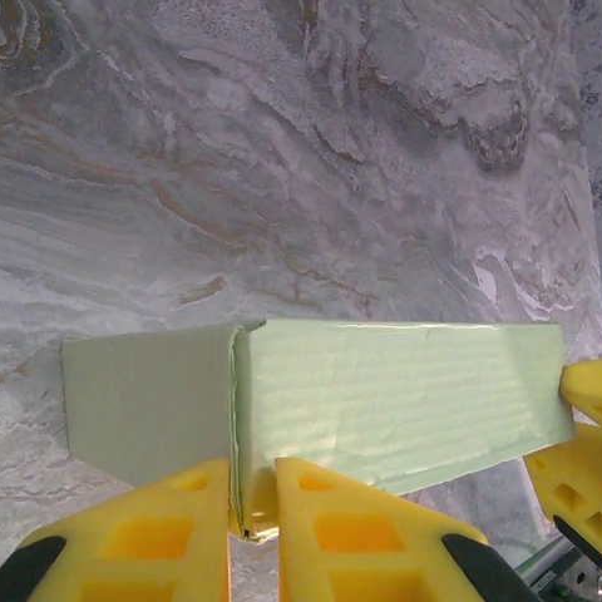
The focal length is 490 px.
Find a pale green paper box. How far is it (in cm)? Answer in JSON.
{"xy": [405, 408], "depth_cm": 12.0}
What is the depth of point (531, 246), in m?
0.399
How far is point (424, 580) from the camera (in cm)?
5.5
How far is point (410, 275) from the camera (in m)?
0.297
